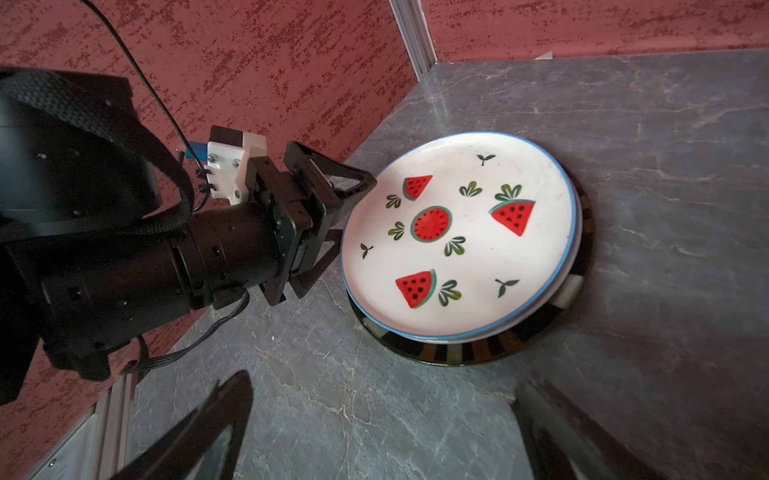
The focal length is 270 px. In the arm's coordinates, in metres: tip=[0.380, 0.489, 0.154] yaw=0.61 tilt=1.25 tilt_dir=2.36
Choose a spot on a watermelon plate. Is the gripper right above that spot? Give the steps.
Watermelon plate: at (457, 232)
Where the gripper would land: (474, 442)
Offset right in the picture ~ 0.025 m (measured parallel to the ground, though from here the point appears left of the landing spot)
Offset up in the picture ~ 0.141 m
Picture right, in the arm's axes = (cos(yaw), sin(yaw)) = (cos(0.61), sin(0.61)) = (0.820, 0.573)
Picture up, in the arm's axes = (-sin(yaw), cos(yaw)) = (-0.573, 0.820)
Move = offset right * picture right + offset up * picture up = 0.025 * (0.820, 0.573) + 0.141 * (-0.573, 0.820) = (-0.060, 0.130) m
Target = tip + move = (0.380, 0.489) + (-0.060, 0.130) = (0.320, 0.619) m
Length of the move = sqrt((-0.060)**2 + 0.130**2) = 0.143 m
Lined up (within 0.02 m)? 0.143 >= 0.02, so no
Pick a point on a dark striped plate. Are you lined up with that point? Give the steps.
Dark striped plate: at (479, 353)
Where the gripper would land: (474, 442)
Offset right in the picture ~ 0.020 m
Offset up in the picture ~ 0.044 m
Picture right, in the arm's axes = (cos(yaw), sin(yaw)) = (cos(0.61), sin(0.61)) = (0.820, 0.573)
Picture up, in the arm's axes = (-sin(yaw), cos(yaw)) = (-0.573, 0.820)
Move = offset right * picture right + offset up * picture up = 0.020 * (0.820, 0.573) + 0.044 * (-0.573, 0.820) = (-0.009, 0.048) m
Target = tip + move = (0.380, 0.489) + (-0.009, 0.048) = (0.371, 0.537) m
Length of the move = sqrt((-0.009)**2 + 0.048**2) = 0.049 m
Lined up (within 0.02 m)? 0.049 >= 0.02, so no
